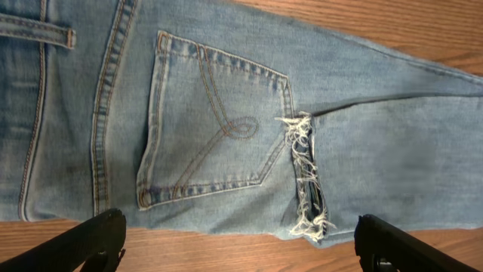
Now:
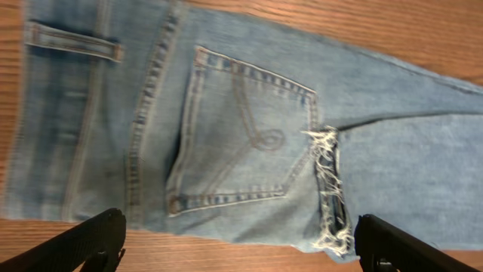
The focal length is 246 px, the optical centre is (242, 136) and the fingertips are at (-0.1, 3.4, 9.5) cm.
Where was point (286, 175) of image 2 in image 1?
[262, 163]
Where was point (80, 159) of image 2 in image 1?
[36, 154]
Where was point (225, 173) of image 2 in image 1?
[197, 163]
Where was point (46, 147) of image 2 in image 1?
out of view
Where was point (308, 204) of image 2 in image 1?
[284, 191]
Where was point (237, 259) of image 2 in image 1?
[217, 250]
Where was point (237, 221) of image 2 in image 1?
[212, 212]
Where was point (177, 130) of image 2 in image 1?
[144, 120]
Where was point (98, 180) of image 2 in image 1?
[59, 176]
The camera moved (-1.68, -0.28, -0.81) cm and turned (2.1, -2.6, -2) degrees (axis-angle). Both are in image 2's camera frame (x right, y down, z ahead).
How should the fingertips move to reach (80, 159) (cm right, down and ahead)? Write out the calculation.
Same point in image 1: (36, 154)
Lens distortion: small
With the camera's turn undone = (36, 154) rotated by (-2.1, 2.6, 2) degrees = (53, 156)
Shift in x = 53 - 80 = -27 px
Pixels from centre = 53 - 242 = -189 px
Depth = (focal length × move right - pixels from centre × move ahead) / shift = (246 × (-1.68) - (-189) × (-0.81)) / (-27) = (-413.28 - 153.09) / (-27) = -566.37 / (-27) = 21.0 cm
Right of the camera ≈ -14.0 cm
Down from the camera ≈ 1.9 cm
From the fingertips = (right, down, depth) - fingertips = (-14.0, 1.9, 21.0) - (-0.1, 3.4, 9.5) = (-13.9, -1.5, 11.5) cm
Would closing now pinch that exact spot? no
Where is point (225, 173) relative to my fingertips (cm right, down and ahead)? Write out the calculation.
Same point in image 1: (197, 163)
Lens distortion: small
With the camera's turn undone = (197, 163) rotated by (-2.1, 2.6, 2) degrees = (207, 171)
Shift in x = 207 - 225 = -18 px
Pixels from centre = 207 - 242 = -35 px
Depth = (focal length × move right - pixels from centre × move ahead) / shift = (246 × (-1.68) - (-35) × (-0.81)) / (-18) = (-413.28 - 28.35) / (-18) = -441.63 / (-18) = 24.5 cm
Right of the camera = (x - centre x) × depth / focal length = (225 - 242) × 24.5 / 246 = -1.7 cm
Down from the camera = (y - centre y) × depth / focal length = (173 - 136) × 24.5 / 246 = 3.7 cm
From the fingertips = (right, down, depth) - fingertips = (-1.7, 3.7, 24.5) - (-0.1, 3.4, 9.5) = (-1.6, 0.3, 15.0) cm
Would closing now pinch that exact spot? no
